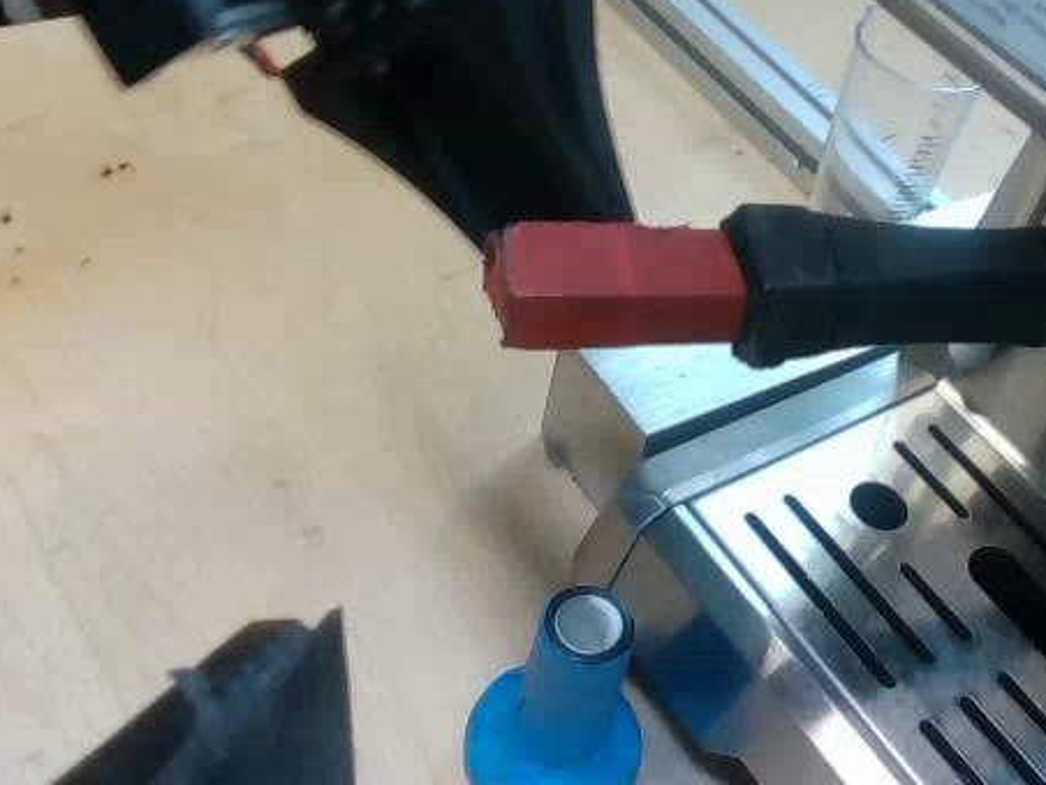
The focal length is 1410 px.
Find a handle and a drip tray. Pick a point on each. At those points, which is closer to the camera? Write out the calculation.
Handle: pixel (903, 283), depth ~ 27.7 cm
Drip tray: pixel (945, 573), depth ~ 41.9 cm
Compare the depths: 27.7 < 41.9
Closer: handle
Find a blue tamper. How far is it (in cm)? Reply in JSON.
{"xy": [558, 709], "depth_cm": 37.1}
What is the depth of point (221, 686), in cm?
9.1
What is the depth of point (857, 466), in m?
0.44
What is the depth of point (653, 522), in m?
0.41
